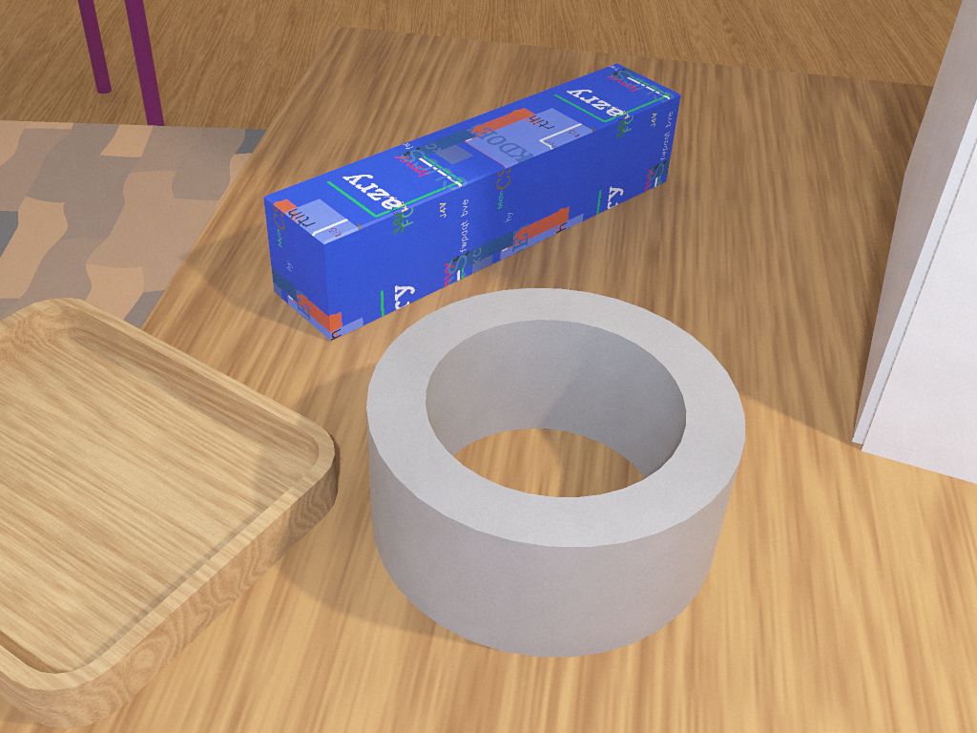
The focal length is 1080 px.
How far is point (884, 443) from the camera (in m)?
0.37
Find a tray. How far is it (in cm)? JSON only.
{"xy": [132, 504], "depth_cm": 33.6}
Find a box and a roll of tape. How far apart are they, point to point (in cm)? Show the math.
Box: pixel (466, 197), depth ≈ 41.3 cm
Roll of tape: pixel (535, 544), depth ≈ 27.3 cm
Difference across the image ≈ 11.2 cm
Depth difference = 41.3 - 27.3 = 14.0 cm
Straight-line distance = sqrt(difference across the image^2 + depth difference^2) = sqrt(11.2^2 + 14.0^2) = 17.9 cm
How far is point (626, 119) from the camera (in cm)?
45.6
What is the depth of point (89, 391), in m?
0.38
